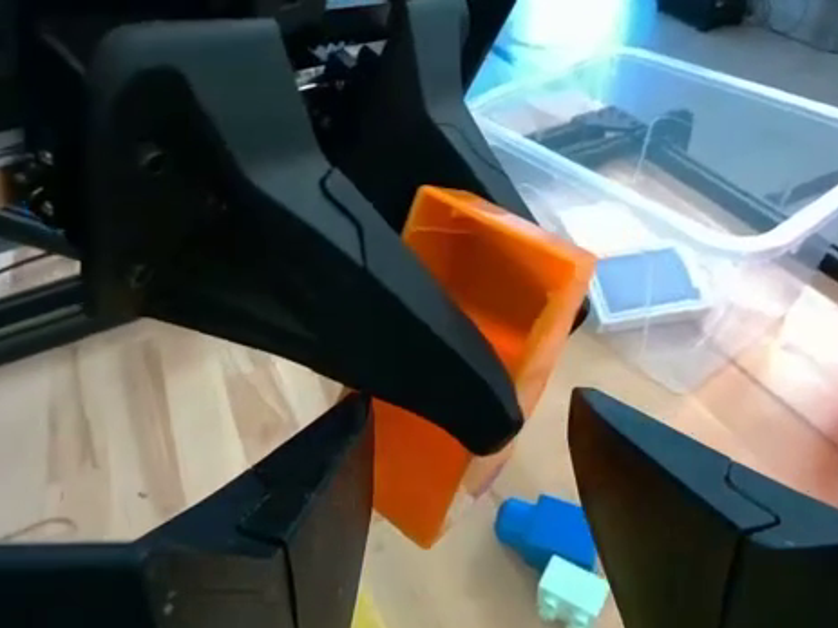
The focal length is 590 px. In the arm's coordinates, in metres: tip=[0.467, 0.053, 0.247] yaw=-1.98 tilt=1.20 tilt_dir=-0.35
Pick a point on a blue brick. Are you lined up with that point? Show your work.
Blue brick: at (549, 527)
Spot straight below the gripper: (484, 423)
Error right in the picture ≈ 0.025 m
Error up in the picture ≈ 0.098 m (measured parallel to the ground, though from here the point appears below the landing spot)
Picture right, in the arm's axes = (cos(yaw), sin(yaw)) = (cos(-1.98), sin(-1.98)) = (-0.398, -0.917)
Picture up, in the arm's axes = (-sin(yaw), cos(yaw)) = (0.917, -0.398)
Move = error right × picture right + error up × picture up = 0.025 × (-0.398, -0.917) + 0.098 × (0.917, -0.398) = (0.080, -0.062) m
New position = tip + move = (0.467, 0.053) + (0.080, -0.062) = (0.547, -0.009) m
Distance to move = √(0.080² + (-0.062)²) = 0.101 m
Lined up (within 0.02 m)? 0.101 ≥ 0.02, so no
